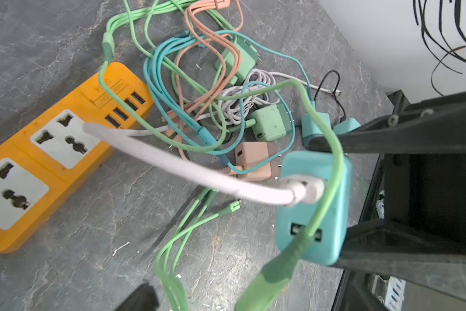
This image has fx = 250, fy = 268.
claw alignment to the orange power strip at (18, 147): 162mm to the left; 14mm up
Cam view up-or-down from the gripper's centerline for the white plug at (305, 191): up
L/R offset from the fingertips to the white plug at (305, 191): 21mm to the right
